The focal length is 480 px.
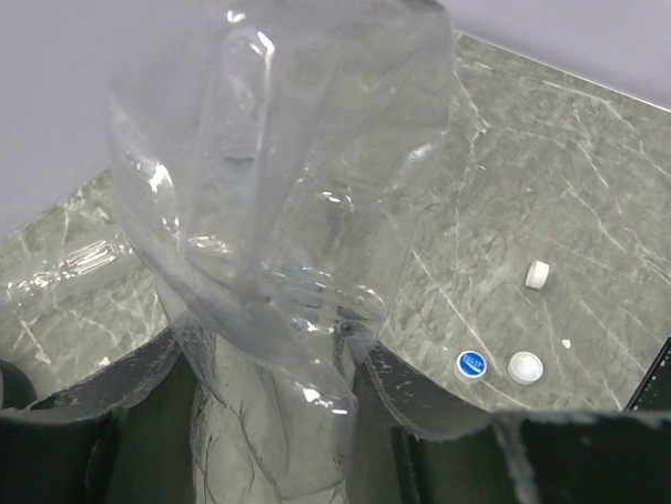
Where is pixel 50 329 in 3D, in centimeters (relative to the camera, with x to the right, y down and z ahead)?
(-34.1, 9.2, 54.3)

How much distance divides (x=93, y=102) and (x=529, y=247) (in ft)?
1.979

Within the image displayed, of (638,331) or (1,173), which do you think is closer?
(638,331)

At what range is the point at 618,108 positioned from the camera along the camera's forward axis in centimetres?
73.4

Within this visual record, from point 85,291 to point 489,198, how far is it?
1.733ft

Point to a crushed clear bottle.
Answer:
(273,213)

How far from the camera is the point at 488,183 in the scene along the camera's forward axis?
65.5cm

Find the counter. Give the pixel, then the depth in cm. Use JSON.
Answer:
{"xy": [551, 191], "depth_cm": 64.3}

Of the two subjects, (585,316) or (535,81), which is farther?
(535,81)

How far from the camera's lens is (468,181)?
658mm

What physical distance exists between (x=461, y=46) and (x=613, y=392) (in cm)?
60.8

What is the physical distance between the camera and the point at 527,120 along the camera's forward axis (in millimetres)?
725

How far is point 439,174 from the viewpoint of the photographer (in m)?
0.668

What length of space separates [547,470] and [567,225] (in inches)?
25.10

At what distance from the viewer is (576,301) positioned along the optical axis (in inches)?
21.58

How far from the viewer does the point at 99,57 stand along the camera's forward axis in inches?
24.16

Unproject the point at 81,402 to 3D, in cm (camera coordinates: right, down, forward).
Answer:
(-4.1, 2.4, 7.3)

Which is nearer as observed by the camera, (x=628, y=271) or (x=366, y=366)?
(x=366, y=366)

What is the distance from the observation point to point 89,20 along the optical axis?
581mm
